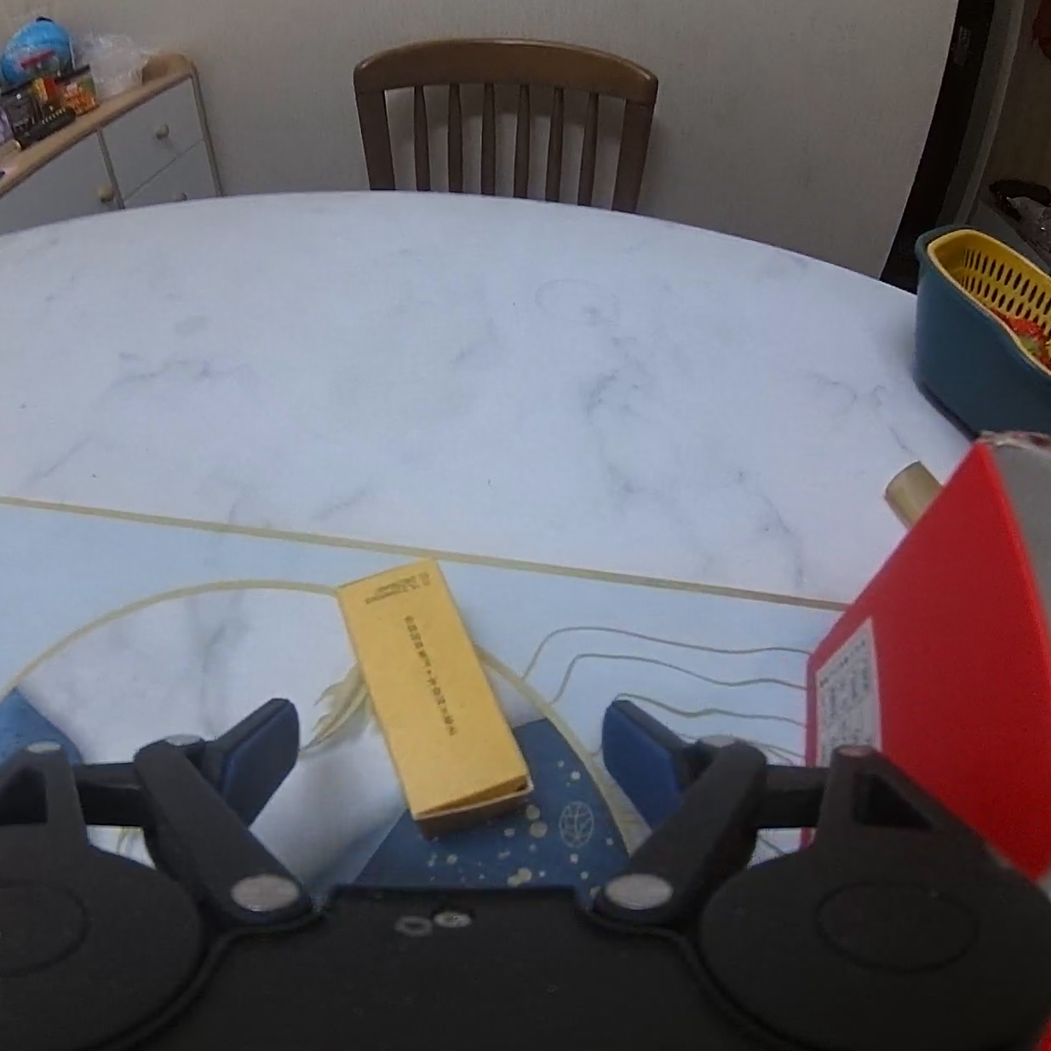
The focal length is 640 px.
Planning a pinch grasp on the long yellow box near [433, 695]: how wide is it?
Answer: 3.1 cm
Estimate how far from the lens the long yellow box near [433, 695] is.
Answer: 15.9 cm
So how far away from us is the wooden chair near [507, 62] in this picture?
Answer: 72.3 cm
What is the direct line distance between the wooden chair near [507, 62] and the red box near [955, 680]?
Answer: 98.7 cm
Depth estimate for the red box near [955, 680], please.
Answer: 10.3 cm
